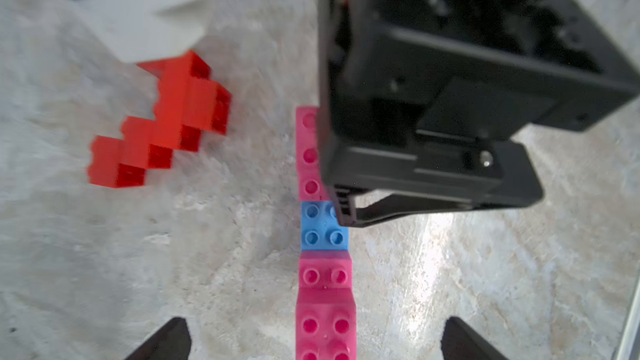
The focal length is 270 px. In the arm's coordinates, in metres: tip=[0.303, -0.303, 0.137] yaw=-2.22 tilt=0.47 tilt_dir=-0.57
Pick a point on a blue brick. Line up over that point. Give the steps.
Blue brick: at (323, 236)
Going straight down, the gripper lands at: (320, 269)
Offset right in the image ≈ 0.001 m
Offset up in the image ≈ 0.013 m
Image right, in the arm's axes = (cos(yaw), sin(yaw)) = (cos(-2.22), sin(-2.22)) = (-0.605, -0.797)
Image up, in the arm's axes = (-sin(yaw), cos(yaw)) = (0.797, -0.605)
Move = offset right * image right + offset up * image up = 0.001 * (-0.605, -0.797) + 0.013 * (0.797, -0.605) = (0.010, -0.009) m
New position = tip + move = (0.303, -0.303) + (0.010, -0.009) = (0.313, -0.312) m
Length of the move = sqrt(0.010^2 + (-0.009)^2) = 0.013 m
Lined up before the move (within 0.02 m)? 0.013 < 0.02, so yes
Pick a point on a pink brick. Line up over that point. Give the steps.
Pink brick: at (326, 308)
Going straight down, the gripper lands at: (320, 269)
Offset right in the image ≈ 0.003 m
Offset up in the image ≈ -0.013 m
Image right, in the arm's axes = (cos(yaw), sin(yaw)) = (cos(-2.22), sin(-2.22)) = (-0.605, -0.797)
Image up, in the arm's axes = (-sin(yaw), cos(yaw)) = (0.797, -0.605)
Move = offset right * image right + offset up * image up = 0.003 * (-0.605, -0.797) + (-0.013) * (0.797, -0.605) = (-0.012, 0.005) m
New position = tip + move = (0.303, -0.303) + (-0.012, 0.005) = (0.291, -0.298) m
Length of the move = sqrt((-0.012)^2 + 0.005^2) = 0.013 m
Lined up before the move (within 0.02 m)? 0.013 < 0.02, so yes
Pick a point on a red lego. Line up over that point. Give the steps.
Red lego: at (108, 174)
Going straight down, the gripper lands at: (320, 269)
Offset right in the image ≈ -0.145 m
Offset up in the image ≈ 0.052 m
Image right, in the arm's axes = (cos(yaw), sin(yaw)) = (cos(-2.22), sin(-2.22)) = (-0.605, -0.797)
Image up, in the arm's axes = (-sin(yaw), cos(yaw)) = (0.797, -0.605)
Move = offset right * image right + offset up * image up = -0.145 * (-0.605, -0.797) + 0.052 * (0.797, -0.605) = (0.129, 0.084) m
New position = tip + move = (0.303, -0.303) + (0.129, 0.084) = (0.432, -0.219) m
Length of the move = sqrt(0.129^2 + 0.084^2) = 0.154 m
Lined up before the move (within 0.02 m)? 0.154 >= 0.02, so no
